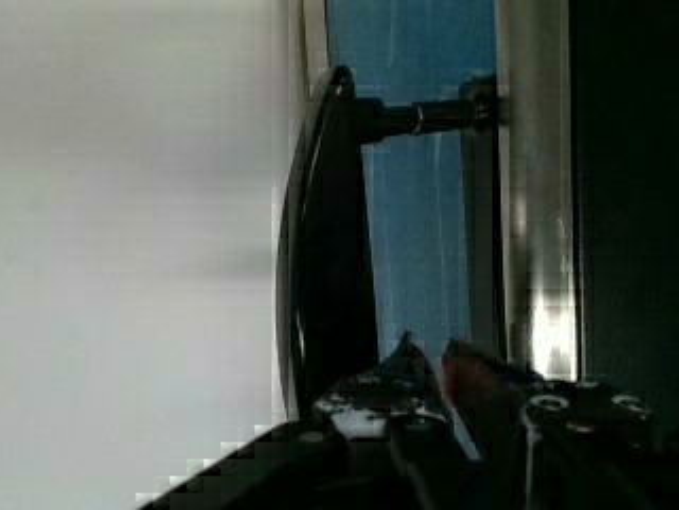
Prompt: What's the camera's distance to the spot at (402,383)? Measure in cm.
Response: Roughly 13.7 centimetres from the viewpoint.

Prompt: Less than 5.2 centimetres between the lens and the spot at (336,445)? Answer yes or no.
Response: no

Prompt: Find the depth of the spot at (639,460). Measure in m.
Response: It's 0.093 metres away.

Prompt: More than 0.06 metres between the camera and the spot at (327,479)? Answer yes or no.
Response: yes

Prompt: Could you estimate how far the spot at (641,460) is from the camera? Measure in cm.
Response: 9.3 centimetres.

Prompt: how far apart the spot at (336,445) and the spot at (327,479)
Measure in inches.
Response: The distance is about 0.2 inches.

